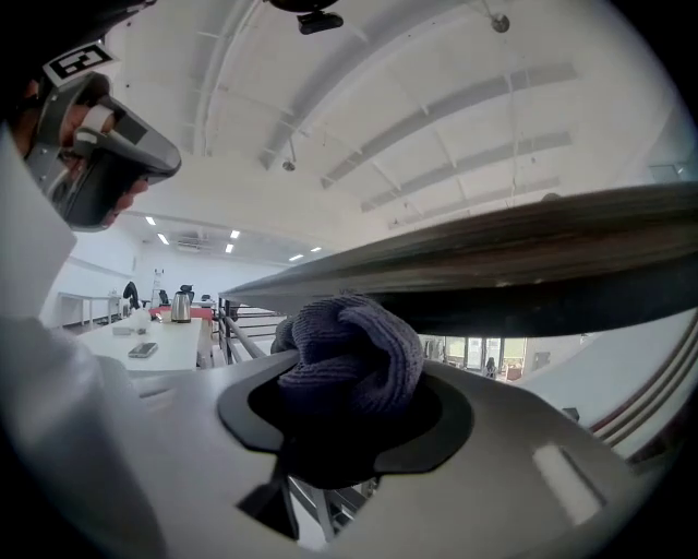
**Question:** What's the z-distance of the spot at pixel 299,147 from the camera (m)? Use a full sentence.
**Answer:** Along the camera's viewing axis, the spot at pixel 299,147 is 2.54m out.

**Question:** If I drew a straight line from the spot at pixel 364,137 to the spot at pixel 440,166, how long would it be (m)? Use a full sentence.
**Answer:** The distance of the spot at pixel 364,137 from the spot at pixel 440,166 is about 1.75m.

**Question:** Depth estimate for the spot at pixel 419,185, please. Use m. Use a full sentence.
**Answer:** The scene depth at the spot at pixel 419,185 is 3.36m.

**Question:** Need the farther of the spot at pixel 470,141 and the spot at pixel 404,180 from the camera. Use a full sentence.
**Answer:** Depth comparison of the spot at pixel 470,141 and the spot at pixel 404,180: the farther is the spot at pixel 404,180.

